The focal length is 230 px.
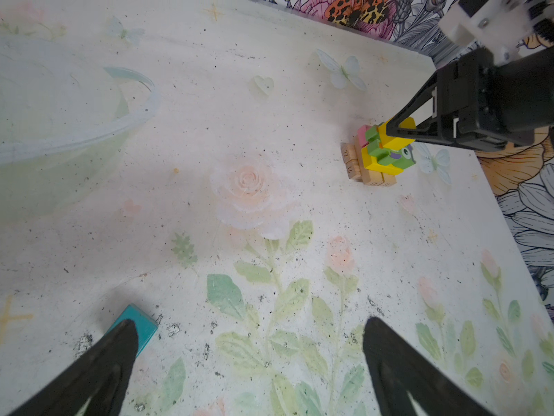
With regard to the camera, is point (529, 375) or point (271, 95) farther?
point (529, 375)

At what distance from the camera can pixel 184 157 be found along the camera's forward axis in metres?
0.262

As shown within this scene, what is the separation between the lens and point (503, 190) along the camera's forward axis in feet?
1.997

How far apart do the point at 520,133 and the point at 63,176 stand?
430 millimetres

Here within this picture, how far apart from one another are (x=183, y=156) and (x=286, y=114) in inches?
6.78

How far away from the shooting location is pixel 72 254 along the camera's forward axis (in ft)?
0.622

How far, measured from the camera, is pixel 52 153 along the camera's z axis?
0.664 feet

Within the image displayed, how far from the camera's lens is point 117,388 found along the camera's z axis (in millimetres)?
78

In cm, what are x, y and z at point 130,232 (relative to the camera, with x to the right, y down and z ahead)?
(-14.4, 2.2, 21.5)

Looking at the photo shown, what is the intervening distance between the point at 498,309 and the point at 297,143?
1.401 feet

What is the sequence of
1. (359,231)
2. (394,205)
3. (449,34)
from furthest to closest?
(394,205) → (359,231) → (449,34)

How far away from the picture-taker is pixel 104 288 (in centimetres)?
19.4

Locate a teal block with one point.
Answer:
[140,325]

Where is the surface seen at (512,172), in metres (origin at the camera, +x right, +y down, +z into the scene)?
(0.532, -0.078, 0.594)

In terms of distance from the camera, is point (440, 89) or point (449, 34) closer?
point (440, 89)

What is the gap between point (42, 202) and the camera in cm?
18.9

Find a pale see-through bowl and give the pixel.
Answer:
[36, 118]

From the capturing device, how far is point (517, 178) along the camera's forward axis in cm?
59.0

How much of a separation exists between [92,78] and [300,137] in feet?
0.883
